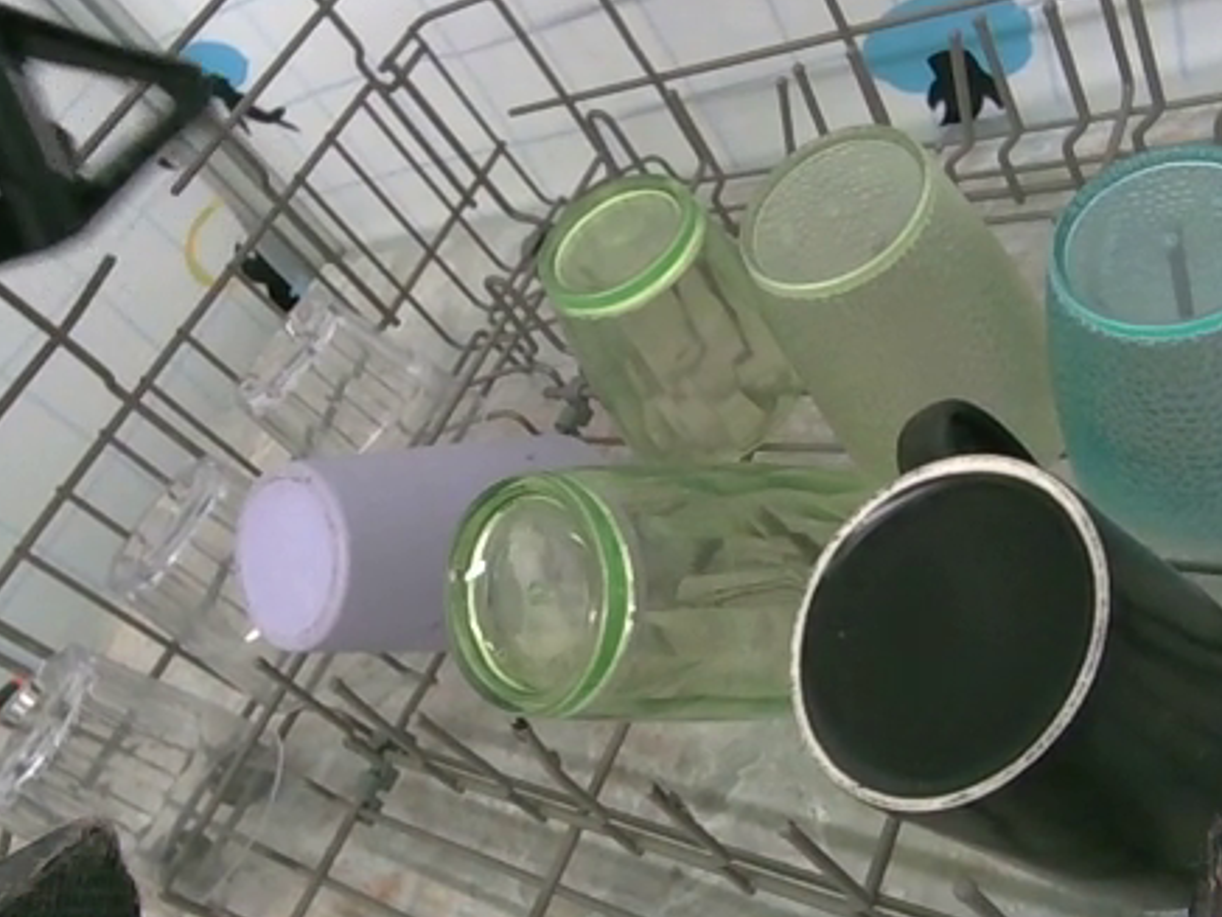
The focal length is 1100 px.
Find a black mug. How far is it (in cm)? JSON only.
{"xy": [1010, 680], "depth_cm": 21.7}
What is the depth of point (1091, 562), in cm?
21.2
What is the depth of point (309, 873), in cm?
46.4
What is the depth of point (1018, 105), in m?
0.57
